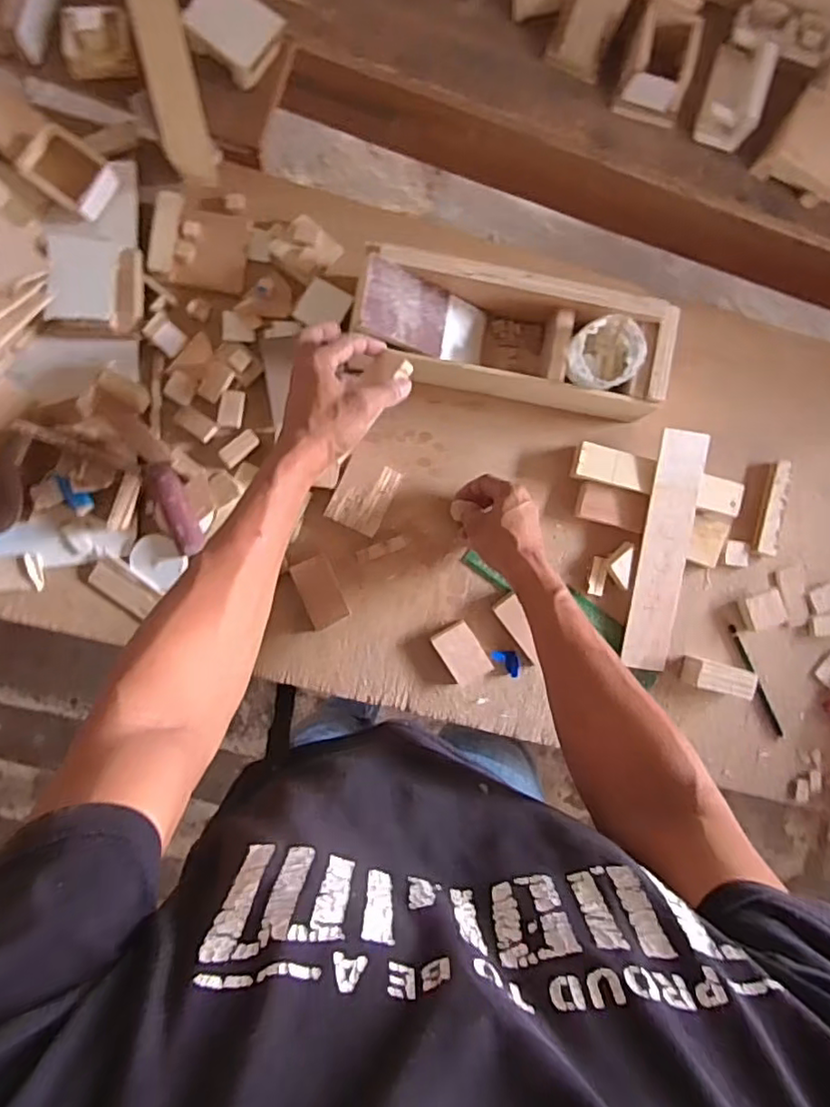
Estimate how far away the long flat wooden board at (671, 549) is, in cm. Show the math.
Edges: (687, 431), (639, 670)
Actual size across the line of sight: about 26.7 cm
Size in the image = sqrt((687 - 639)^2 + (670 - 431)^2) = 244 px
Focal length: about 620 px
Distance from the camera = focal length * actual size / size in the image = 620 * 26.7 / 244 = 67.8 cm
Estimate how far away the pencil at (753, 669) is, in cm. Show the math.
Edges: (734, 624), (777, 739)
Actual size across the line of sight: about 14.0 cm
Size in the image = sqrt((777 - 734)^2 + (739 - 624)^2) = 123 px
Distance from the camera = focal length * actual size / size in the image = 620 * 14.0 / 123 = 70.6 cm
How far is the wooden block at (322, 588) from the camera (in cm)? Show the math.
Edges: (305, 559), (333, 624)
Actual size across the line of sight: about 7.6 cm
Size in the image = sqrt((333 - 305)^2 + (624 - 559)^2) = 71 px
Distance from the camera = focal length * actual size / size in the image = 620 * 7.6 / 71 = 66.4 cm
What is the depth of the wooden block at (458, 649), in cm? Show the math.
Edges: (445, 627), (479, 681)
Actual size across the line of sight: about 6.9 cm
Size in the image = sqrt((479 - 445)^2 + (681 - 627)^2) = 64 px
Distance from the camera = focal length * actual size / size in the image = 620 * 6.9 / 64 = 66.8 cm
